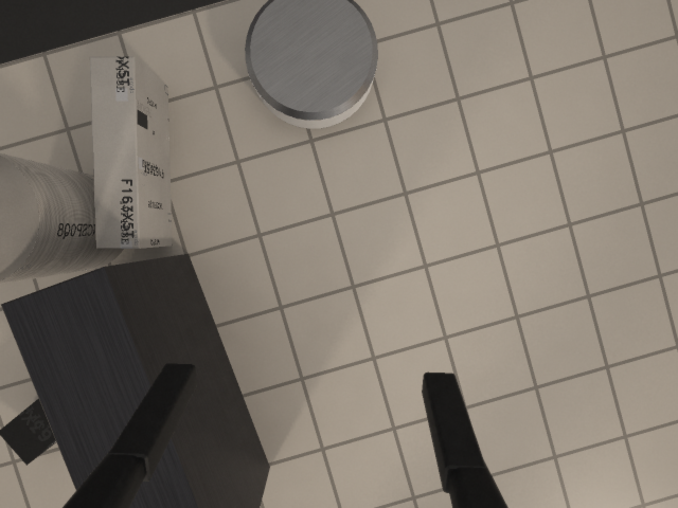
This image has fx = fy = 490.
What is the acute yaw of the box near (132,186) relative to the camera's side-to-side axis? 89 deg
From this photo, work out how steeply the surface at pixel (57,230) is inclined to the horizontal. 90 deg
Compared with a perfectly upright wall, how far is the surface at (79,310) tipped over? 90 deg
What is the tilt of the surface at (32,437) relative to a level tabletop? 0 deg
